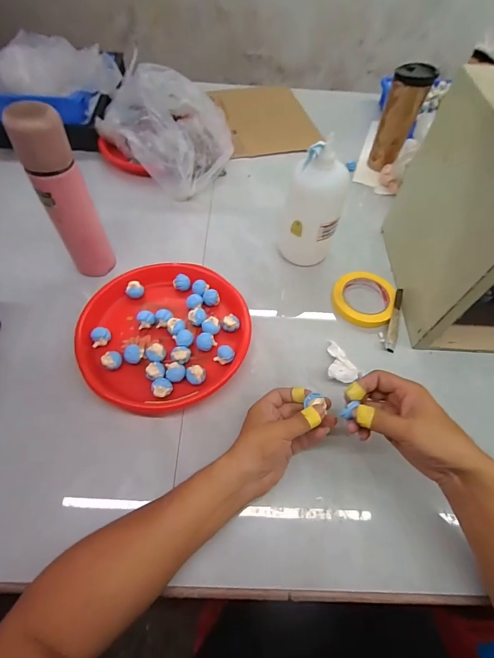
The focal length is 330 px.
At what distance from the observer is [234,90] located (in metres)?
0.896

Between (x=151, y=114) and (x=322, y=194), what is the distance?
0.346 metres

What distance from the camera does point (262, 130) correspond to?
868 mm

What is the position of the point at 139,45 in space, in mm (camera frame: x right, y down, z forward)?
(-545, -1434, 1682)

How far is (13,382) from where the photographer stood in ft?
1.565

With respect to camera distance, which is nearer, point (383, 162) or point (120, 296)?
point (120, 296)

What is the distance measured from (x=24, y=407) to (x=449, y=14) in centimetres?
228.0

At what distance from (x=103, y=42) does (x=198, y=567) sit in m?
2.167

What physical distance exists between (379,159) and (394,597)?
80.2cm

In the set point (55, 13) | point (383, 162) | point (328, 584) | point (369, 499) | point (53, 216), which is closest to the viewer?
point (328, 584)

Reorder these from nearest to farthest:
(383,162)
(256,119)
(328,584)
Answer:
(328,584) < (383,162) < (256,119)

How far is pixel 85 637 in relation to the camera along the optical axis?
0.928 feet

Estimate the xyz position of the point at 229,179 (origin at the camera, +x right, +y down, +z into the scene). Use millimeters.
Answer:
(-39, -334, 741)

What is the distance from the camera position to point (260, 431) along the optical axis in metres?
0.385

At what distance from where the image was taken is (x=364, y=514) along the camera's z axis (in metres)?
0.409

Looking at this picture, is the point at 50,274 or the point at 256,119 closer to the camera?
the point at 50,274

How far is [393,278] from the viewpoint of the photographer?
618 millimetres

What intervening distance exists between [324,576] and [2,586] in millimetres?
357

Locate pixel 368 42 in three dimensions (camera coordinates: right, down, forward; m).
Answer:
(0.620, -1.464, 1.696)

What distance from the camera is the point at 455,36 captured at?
159.2cm

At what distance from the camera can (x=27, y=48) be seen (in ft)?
2.446

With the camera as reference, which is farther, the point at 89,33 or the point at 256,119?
the point at 89,33

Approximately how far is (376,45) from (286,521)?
223.4 cm
